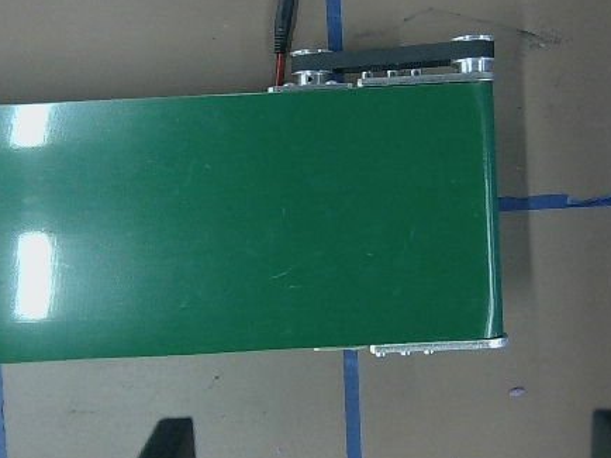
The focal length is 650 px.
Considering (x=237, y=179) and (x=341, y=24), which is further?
(x=341, y=24)

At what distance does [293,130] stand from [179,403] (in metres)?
0.213

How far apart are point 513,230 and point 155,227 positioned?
0.780 feet

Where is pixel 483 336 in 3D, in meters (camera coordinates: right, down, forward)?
(0.105, 0.063, 0.382)

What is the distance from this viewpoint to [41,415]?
468mm

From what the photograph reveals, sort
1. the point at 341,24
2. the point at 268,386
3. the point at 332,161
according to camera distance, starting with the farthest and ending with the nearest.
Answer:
the point at 268,386, the point at 341,24, the point at 332,161

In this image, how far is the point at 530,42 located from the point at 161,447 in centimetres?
38.7

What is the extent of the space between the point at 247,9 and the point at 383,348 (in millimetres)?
240

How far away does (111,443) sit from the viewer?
46.9 cm

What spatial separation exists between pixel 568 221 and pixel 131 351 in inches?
11.66

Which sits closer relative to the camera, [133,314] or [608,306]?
[133,314]

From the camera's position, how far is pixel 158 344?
0.386 m

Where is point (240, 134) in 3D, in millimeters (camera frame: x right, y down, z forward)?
(-38, -55, 376)

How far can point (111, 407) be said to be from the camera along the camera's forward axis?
466 millimetres

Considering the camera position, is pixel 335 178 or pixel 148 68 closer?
pixel 335 178

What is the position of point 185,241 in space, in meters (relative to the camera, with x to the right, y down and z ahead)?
(-0.069, 0.007, 0.383)

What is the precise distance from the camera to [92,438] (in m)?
0.469

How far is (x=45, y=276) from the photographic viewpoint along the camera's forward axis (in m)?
0.387

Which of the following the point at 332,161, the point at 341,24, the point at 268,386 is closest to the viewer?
the point at 332,161

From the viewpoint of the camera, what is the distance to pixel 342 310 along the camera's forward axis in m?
0.382

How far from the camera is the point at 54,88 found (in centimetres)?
44.4

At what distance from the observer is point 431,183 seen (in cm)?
37.4

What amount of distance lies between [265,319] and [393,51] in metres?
0.174
